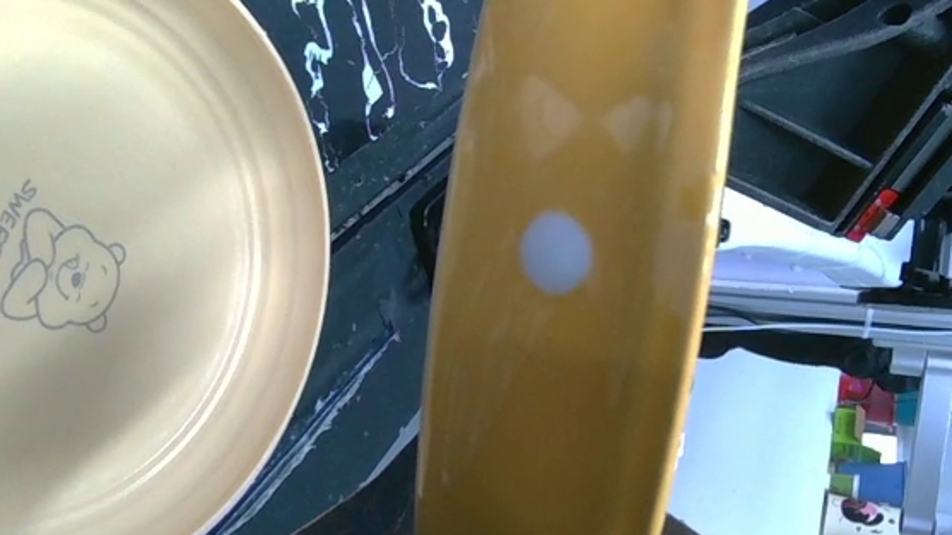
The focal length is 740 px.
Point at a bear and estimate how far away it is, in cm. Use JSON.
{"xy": [62, 286], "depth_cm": 22.5}
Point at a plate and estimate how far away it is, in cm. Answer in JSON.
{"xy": [67, 195], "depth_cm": 22.2}
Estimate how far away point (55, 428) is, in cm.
22.9
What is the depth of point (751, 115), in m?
0.22
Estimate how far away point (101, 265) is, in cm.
23.6
